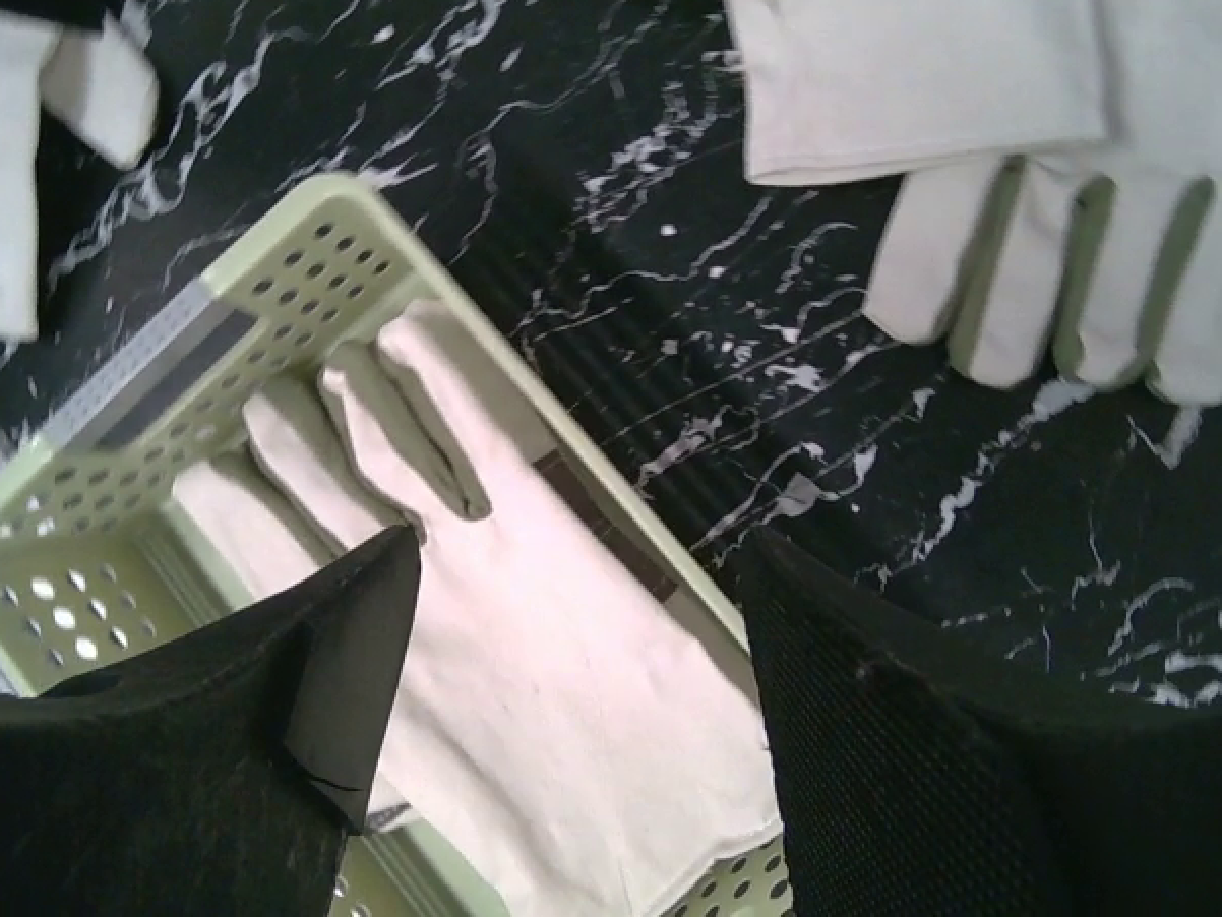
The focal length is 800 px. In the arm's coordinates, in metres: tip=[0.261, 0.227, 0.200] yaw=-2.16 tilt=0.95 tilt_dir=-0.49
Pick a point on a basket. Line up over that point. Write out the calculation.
Basket: at (74, 570)
Where the gripper would land: (626, 525)
Error right in the picture ≈ -0.229 m
Error up in the picture ≈ -0.022 m
Picture right, in the arm's axes = (cos(yaw), sin(yaw)) = (cos(-2.16), sin(-2.16)) = (-0.556, -0.831)
Picture up, in the arm's axes = (-sin(yaw), cos(yaw)) = (0.831, -0.556)
Move = error right × picture right + error up × picture up = -0.229 × (-0.556, -0.831) + (-0.022) × (0.831, -0.556) = (0.109, 0.203) m
New position = tip + move = (0.261, 0.227) + (0.109, 0.203) = (0.370, 0.430) m
Distance to move = √(0.109² + 0.203²) = 0.230 m
Lined up before moving (within 0.02 m)? 0.230 ≥ 0.02, so no
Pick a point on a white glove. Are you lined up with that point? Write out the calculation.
White glove: at (891, 53)
Where the gripper would land: (626, 525)
Error right in the picture ≈ 0.097 m
Error up in the picture ≈ 0.180 m
Picture right, in the arm's axes = (cos(yaw), sin(yaw)) = (cos(-2.16), sin(-2.16)) = (-0.556, -0.831)
Picture up, in the arm's axes = (-sin(yaw), cos(yaw)) = (0.831, -0.556)
Move = error right × picture right + error up × picture up = 0.097 × (-0.556, -0.831) + 0.180 × (0.831, -0.556) = (0.096, -0.181) m
New position = tip + move = (0.261, 0.227) + (0.096, -0.181) = (0.357, 0.046) m
Distance to move = √(0.096² + (-0.181)²) = 0.205 m
Lined up (within 0.02 m)? 0.205 ≥ 0.02, so no
